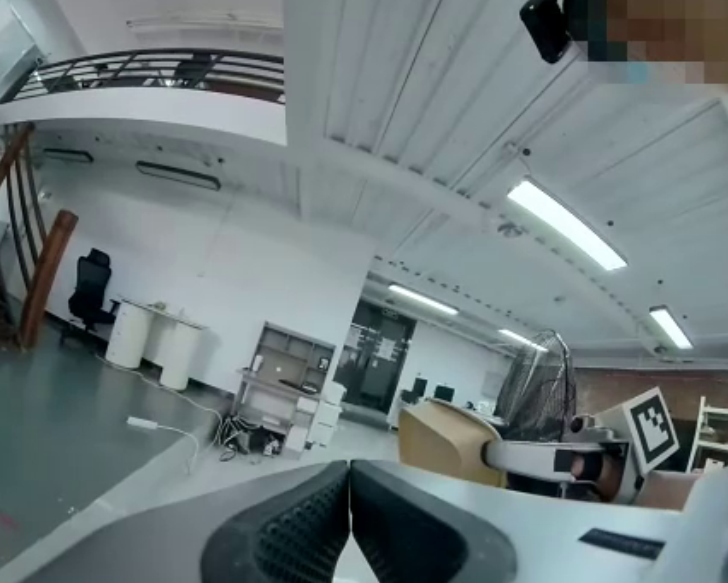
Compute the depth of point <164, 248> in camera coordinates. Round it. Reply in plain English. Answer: Around 2.9 meters.
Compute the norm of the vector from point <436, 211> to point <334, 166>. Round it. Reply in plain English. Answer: Just about 1.2 meters.
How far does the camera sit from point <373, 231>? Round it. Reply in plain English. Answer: Roughly 3.7 meters from the viewpoint.
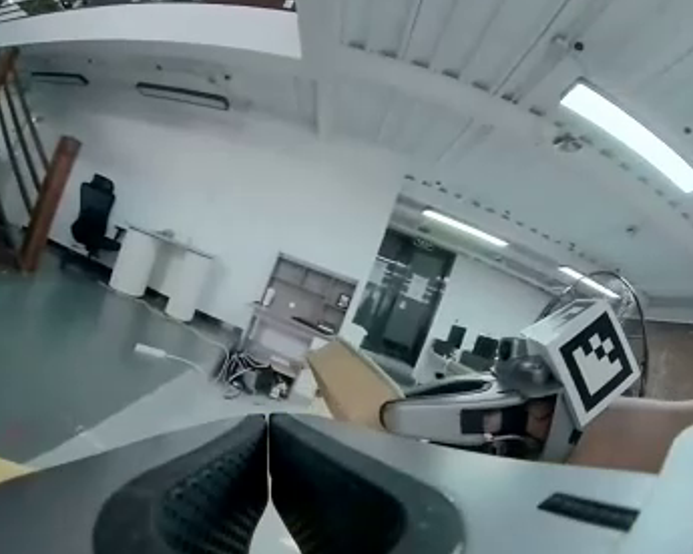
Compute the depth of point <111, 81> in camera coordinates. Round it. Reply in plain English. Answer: Around 3.0 meters.
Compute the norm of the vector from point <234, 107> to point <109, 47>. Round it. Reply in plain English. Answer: Just about 1.6 meters.
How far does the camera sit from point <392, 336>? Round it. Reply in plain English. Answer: Roughly 5.8 meters from the viewpoint.
